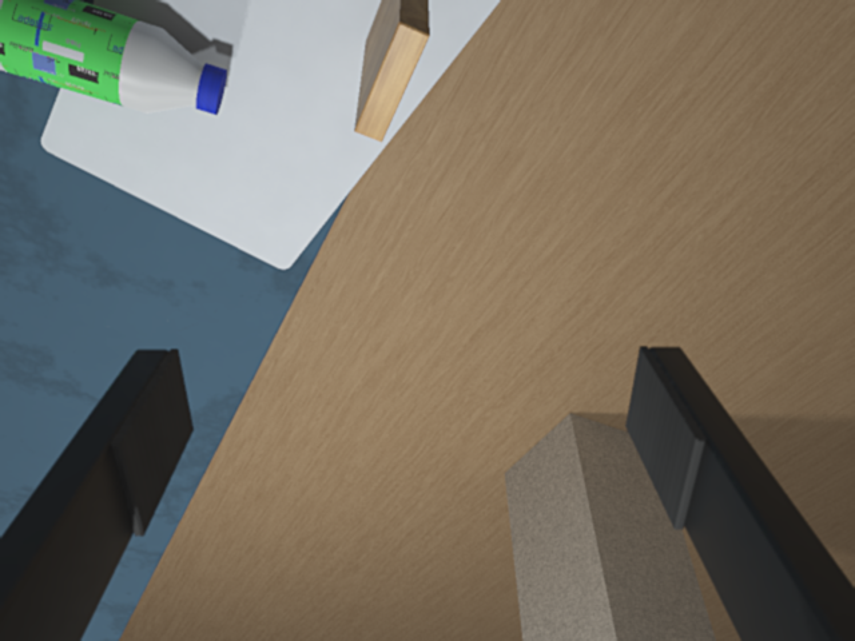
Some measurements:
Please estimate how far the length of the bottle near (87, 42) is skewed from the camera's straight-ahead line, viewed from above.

69°.

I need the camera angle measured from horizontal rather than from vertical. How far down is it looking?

45°.

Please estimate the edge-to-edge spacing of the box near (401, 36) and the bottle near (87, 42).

0.090 m.

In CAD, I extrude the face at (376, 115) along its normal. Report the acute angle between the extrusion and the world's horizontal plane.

90°.

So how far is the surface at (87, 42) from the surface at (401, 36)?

0.203 m.

